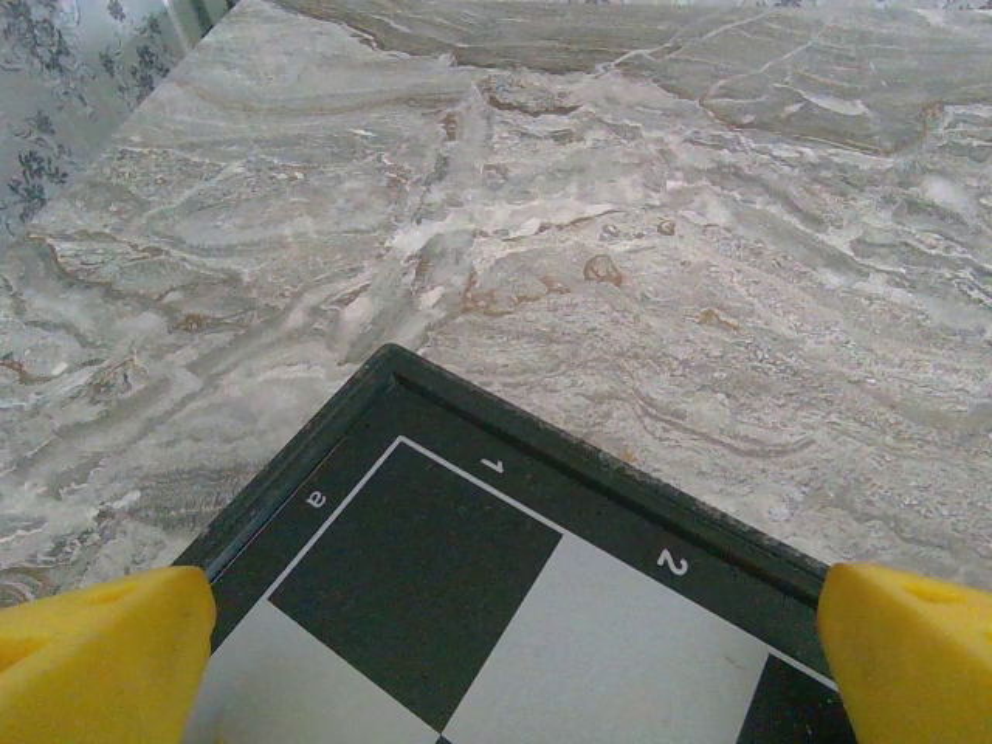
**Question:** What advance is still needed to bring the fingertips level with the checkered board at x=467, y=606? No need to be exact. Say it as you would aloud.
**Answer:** One centimetre

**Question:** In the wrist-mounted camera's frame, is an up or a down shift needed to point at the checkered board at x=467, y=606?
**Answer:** Down

